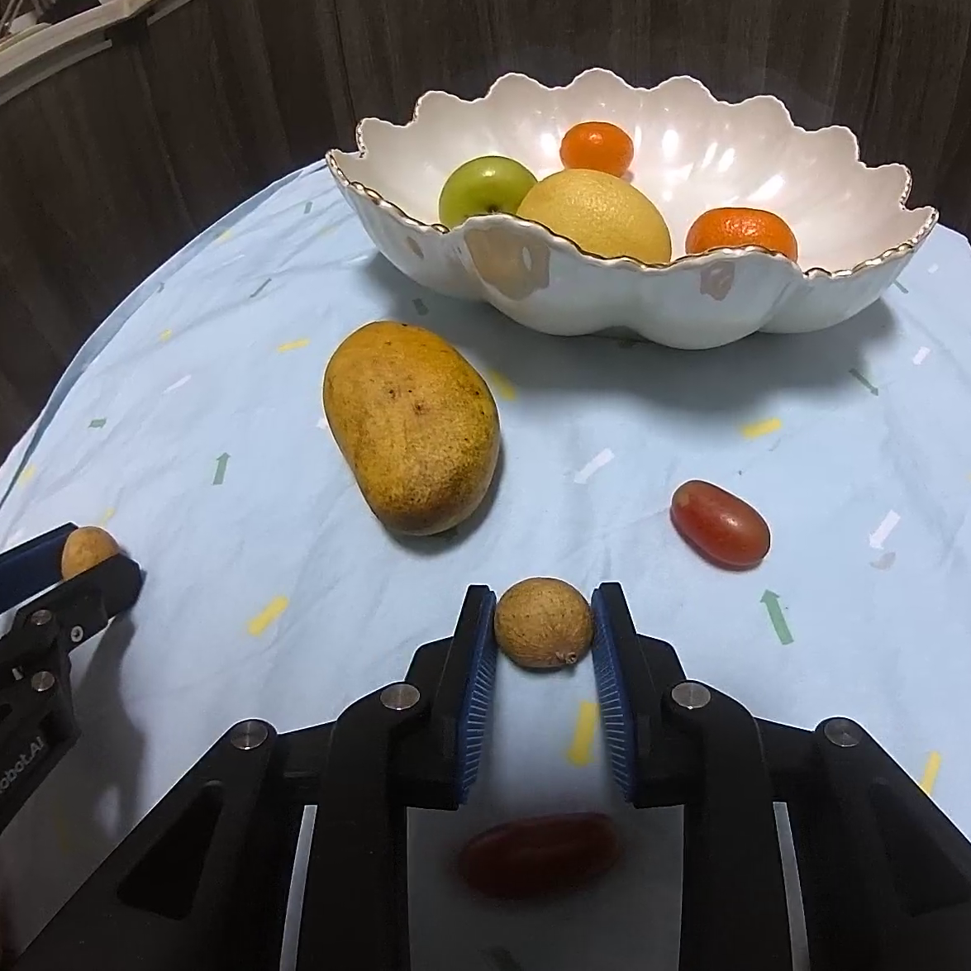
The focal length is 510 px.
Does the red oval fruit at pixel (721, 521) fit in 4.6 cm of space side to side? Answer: yes
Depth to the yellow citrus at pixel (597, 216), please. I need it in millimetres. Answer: around 159 mm
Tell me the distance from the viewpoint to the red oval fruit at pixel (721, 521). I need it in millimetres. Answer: around 128 mm
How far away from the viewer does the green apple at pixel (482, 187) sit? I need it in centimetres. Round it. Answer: around 19 cm
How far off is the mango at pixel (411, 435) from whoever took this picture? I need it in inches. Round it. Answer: around 5 in
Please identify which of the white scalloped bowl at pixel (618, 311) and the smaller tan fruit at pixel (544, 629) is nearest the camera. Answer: the smaller tan fruit
